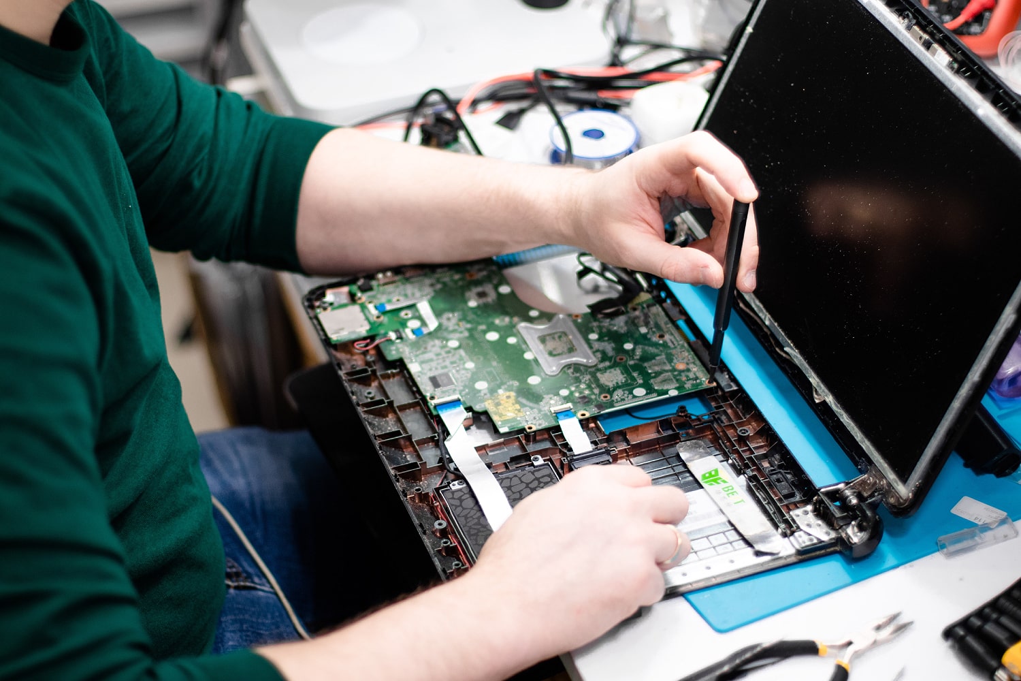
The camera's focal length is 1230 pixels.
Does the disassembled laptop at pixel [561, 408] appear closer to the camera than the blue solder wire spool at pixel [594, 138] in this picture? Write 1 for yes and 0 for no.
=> 1
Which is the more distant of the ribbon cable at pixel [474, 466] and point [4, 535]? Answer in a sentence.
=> The ribbon cable at pixel [474, 466] is the more distant one.
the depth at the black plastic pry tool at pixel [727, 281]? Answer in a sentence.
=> It's 29.0 inches away.
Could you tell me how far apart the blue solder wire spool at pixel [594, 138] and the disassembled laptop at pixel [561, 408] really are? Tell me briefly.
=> About 10.1 inches apart.
